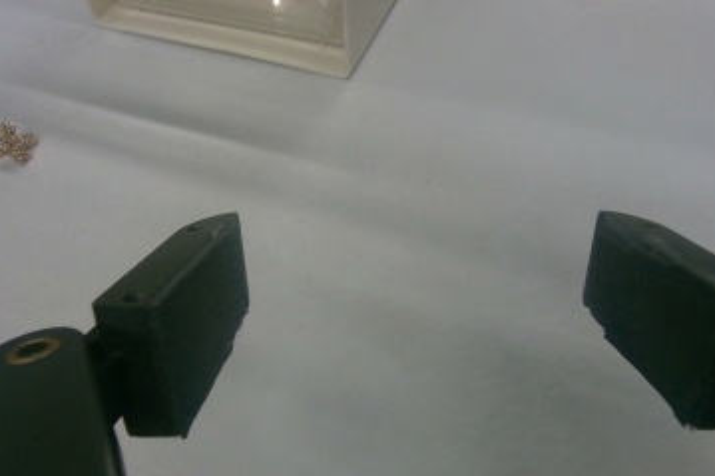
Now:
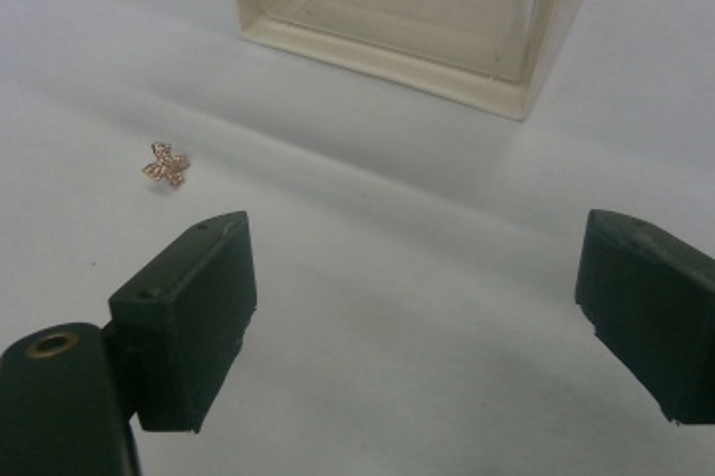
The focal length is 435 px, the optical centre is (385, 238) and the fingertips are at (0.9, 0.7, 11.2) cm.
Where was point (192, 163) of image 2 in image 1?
[40, 141]
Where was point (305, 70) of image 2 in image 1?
[155, 51]
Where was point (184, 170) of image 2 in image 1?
[31, 148]
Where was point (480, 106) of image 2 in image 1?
[311, 69]
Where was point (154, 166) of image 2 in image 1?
out of view
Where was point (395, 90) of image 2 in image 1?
[236, 62]
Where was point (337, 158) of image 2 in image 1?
[179, 126]
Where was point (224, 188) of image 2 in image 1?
[74, 163]
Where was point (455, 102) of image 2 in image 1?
[289, 68]
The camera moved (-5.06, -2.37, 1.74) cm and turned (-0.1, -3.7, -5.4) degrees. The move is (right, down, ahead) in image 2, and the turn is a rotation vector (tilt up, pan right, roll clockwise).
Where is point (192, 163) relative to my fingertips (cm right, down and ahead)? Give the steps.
In image 1: (40, 141)
Lens distortion: small
With the camera's turn undone = (40, 141) rotated by (0.1, 3.7, 5.4) degrees = (93, 115)
Parallax in x = 93 - 192 = -99 px
Pixels from centre = 93 - 385 = -292 px
Depth = (focal length * move right - pixels from centre * move ahead) / parallax = (435 * (-5.06) - (-292) * 1.74) / (-99) = (-2201.1 - (-508.08)) / (-99) = -1693.02 / (-99) = 17.1 cm
Right of the camera = (x - centre x) * depth / focal length = (192 - 385) * 17.1 / 435 = -7.6 cm
Down from the camera = (y - centre y) * depth / focal length = (163 - 238) * 17.1 / 435 = -2.9 cm
Offset = (right, down, depth) - fingertips = (-7.6, -2.9, 17.1) - (0.9, 0.7, 11.2) = (-8.5, -3.6, 5.9) cm
Would closing now pinch that exact spot? no
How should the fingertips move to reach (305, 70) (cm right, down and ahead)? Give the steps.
In image 1: (155, 51)
Lens distortion: small
With the camera's turn undone = (155, 51) rotated by (0.1, 3.7, 5.4) degrees = (207, 37)
Parallax in x = 207 - 305 = -98 px
Pixels from centre = 207 - 385 = -178 px
Depth = (focal length * move right - pixels from centre * move ahead) / parallax = (435 * (-5.06) - (-178) * 1.74) / (-98) = (-2201.1 - (-309.72)) / (-98) = -1891.38 / (-98) = 19.3 cm
Right of the camera = (x - centre x) * depth / focal length = (305 - 385) * 19.3 / 435 = -3.5 cm
Down from the camera = (y - centre y) * depth / focal length = (70 - 238) * 19.3 / 435 = -7.5 cm
Offset = (right, down, depth) - fingertips = (-3.5, -7.5, 19.3) - (0.9, 0.7, 11.2) = (-4.4, -8.2, 8.1) cm
Would closing now pinch that exact spot? no
